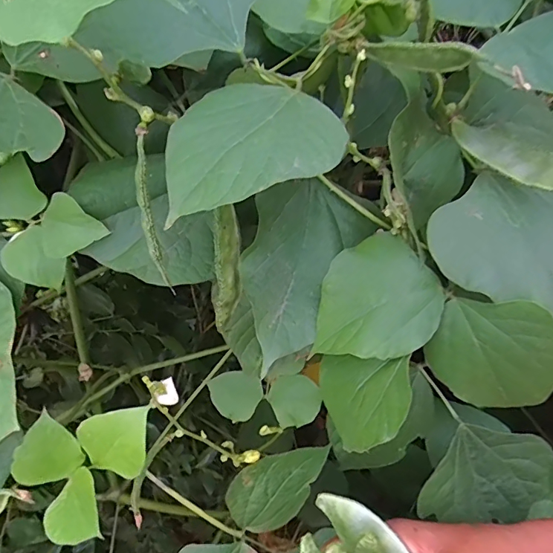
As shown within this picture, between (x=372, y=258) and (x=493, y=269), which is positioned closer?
(x=493, y=269)

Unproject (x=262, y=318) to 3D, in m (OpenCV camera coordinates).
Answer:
(-0.007, 0.020, 0.210)

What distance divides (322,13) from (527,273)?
13.4 cm

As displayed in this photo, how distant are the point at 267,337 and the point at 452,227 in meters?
0.10

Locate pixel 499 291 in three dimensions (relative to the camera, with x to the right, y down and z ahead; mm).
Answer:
(94, 6, 186)

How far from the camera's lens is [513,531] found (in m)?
0.27

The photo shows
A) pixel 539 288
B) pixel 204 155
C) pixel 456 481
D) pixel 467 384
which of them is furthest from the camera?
pixel 456 481

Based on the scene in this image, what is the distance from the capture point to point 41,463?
216 millimetres

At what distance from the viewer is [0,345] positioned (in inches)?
7.93

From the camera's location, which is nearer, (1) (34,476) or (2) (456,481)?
(1) (34,476)

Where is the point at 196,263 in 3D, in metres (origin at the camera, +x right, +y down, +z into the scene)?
(-0.040, -0.006, 0.220)

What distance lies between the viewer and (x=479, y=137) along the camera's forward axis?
20.1 centimetres

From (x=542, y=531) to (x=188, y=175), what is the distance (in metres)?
0.30

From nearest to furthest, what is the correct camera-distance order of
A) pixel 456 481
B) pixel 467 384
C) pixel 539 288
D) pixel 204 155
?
pixel 204 155 → pixel 539 288 → pixel 467 384 → pixel 456 481

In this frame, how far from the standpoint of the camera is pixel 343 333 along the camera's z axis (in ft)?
0.68

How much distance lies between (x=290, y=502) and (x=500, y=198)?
0.26 meters

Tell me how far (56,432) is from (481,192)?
9.05 inches

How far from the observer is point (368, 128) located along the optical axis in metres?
0.26

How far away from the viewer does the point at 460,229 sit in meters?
0.20

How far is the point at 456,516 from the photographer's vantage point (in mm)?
296

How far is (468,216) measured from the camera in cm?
19.7

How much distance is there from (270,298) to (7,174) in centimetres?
13.2

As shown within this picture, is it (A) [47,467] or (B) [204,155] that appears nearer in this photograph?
(B) [204,155]
